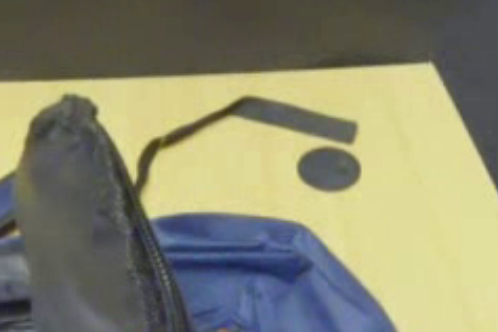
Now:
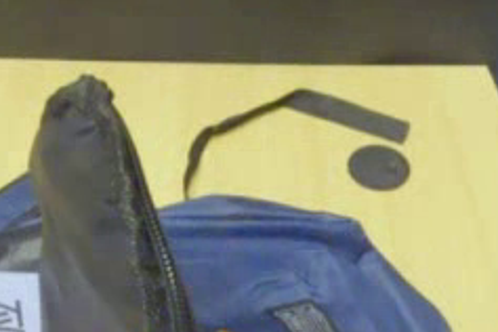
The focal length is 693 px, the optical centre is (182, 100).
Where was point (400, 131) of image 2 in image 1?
[348, 132]
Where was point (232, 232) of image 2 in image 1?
[184, 239]
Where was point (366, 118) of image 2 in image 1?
[313, 121]
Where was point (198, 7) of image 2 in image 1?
[138, 20]
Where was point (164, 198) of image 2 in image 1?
hidden
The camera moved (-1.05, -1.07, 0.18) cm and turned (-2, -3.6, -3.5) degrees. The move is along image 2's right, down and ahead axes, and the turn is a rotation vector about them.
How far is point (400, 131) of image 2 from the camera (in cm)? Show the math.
Match in image 1: (348, 132)
Lens distortion: too large to triangulate
Estimated depth ≈ 63.3 cm
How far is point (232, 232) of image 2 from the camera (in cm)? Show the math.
Match in image 1: (184, 239)
Lens distortion: too large to triangulate
Estimated depth ≈ 49.3 cm
